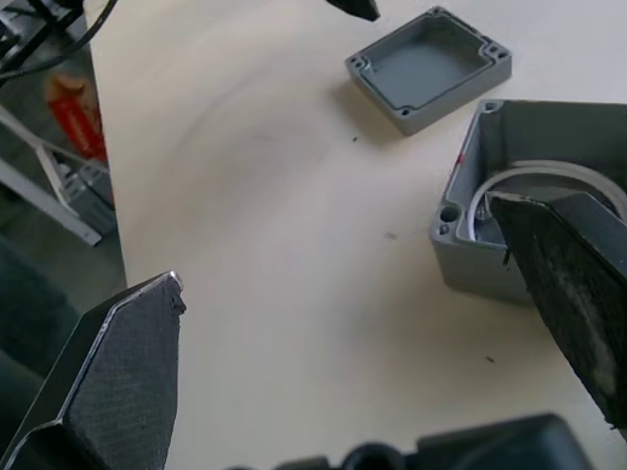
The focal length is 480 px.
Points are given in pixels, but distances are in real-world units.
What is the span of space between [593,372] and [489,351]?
4.49 inches

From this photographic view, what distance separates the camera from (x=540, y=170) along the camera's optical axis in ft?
0.691

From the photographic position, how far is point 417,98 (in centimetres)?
27.1

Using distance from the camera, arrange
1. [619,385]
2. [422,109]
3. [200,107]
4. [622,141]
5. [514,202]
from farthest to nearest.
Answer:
[200,107] > [422,109] > [622,141] > [514,202] > [619,385]

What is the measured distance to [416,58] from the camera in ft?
0.953

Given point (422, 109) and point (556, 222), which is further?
point (422, 109)

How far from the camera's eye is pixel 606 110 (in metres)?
0.182

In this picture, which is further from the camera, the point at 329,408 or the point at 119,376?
the point at 329,408

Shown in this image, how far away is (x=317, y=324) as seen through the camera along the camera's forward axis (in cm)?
22.2

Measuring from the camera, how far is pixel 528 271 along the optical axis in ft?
0.322

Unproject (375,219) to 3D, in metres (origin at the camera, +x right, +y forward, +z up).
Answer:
(0.031, 0.245, 0.008)

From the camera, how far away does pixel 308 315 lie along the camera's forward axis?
0.226 meters

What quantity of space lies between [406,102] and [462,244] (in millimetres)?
125

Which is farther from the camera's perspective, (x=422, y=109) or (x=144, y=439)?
(x=422, y=109)

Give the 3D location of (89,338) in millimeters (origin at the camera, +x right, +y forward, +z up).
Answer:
(-36, 75, -17)

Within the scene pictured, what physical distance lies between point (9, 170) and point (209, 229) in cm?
102.6

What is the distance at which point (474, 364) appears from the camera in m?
0.187

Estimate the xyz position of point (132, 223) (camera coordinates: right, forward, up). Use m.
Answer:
(-0.123, 0.319, 0.008)

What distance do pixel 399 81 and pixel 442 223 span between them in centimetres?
13.5

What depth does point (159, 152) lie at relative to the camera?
1.181 feet

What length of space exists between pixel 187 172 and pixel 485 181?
20.6 centimetres

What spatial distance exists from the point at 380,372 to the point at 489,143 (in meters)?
0.110

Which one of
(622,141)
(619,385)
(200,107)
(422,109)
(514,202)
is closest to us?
(619,385)
